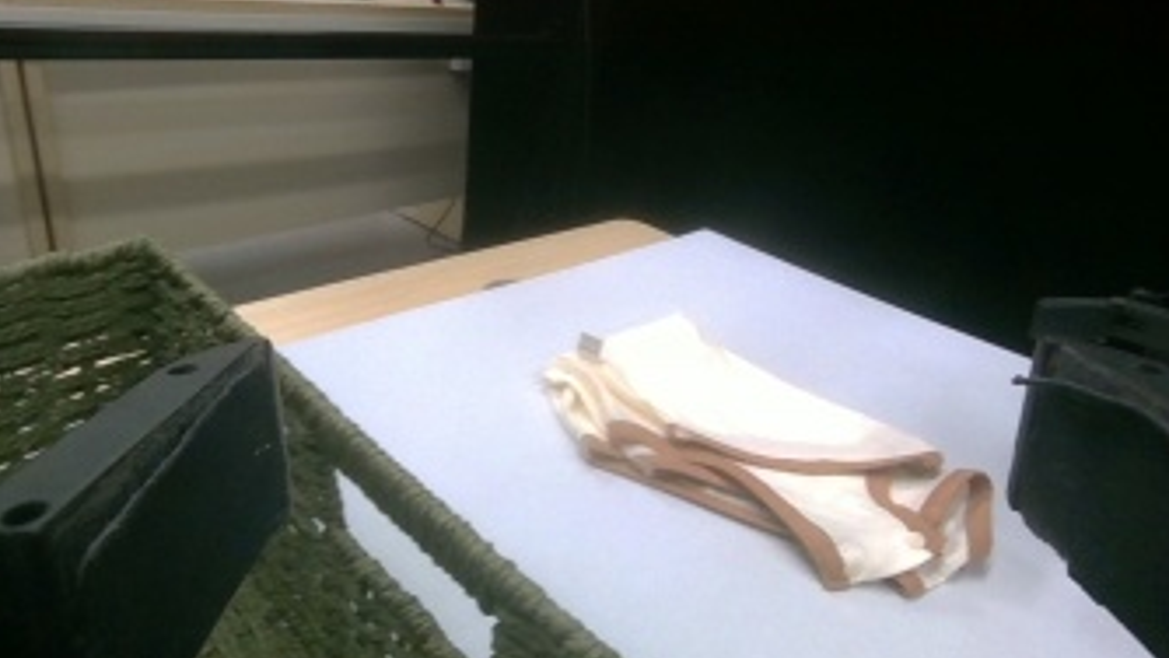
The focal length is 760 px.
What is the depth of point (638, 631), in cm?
31.8
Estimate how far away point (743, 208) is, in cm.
135.1
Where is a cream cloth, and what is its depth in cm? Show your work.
Position in the image: (680, 418)
Edges: (566, 355), (968, 561)
Size in the image = sqrt((968 - 566)**2 + (561 - 355)**2) = 452 px
Actual size ~ 24.3 cm
Distance = focal length * actual size / size in the image = 760 * 24.3 / 452 = 40.9 cm
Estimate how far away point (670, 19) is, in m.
1.415
